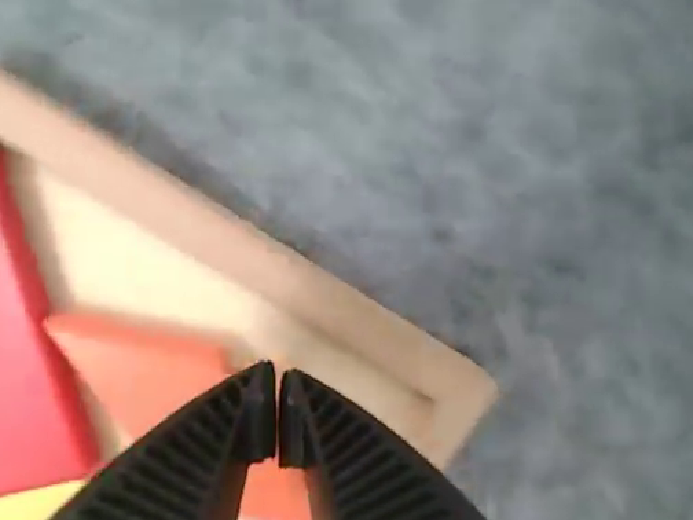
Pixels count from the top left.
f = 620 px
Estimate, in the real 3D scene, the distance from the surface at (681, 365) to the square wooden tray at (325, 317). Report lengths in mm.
roughly 82 mm

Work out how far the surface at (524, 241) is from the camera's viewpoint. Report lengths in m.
roughly 0.13 m

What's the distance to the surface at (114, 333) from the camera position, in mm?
roughly 126 mm

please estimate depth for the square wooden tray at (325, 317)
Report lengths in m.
roughly 0.13 m

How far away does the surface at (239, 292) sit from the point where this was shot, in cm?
roughly 13 cm

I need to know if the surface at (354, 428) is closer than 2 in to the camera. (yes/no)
no

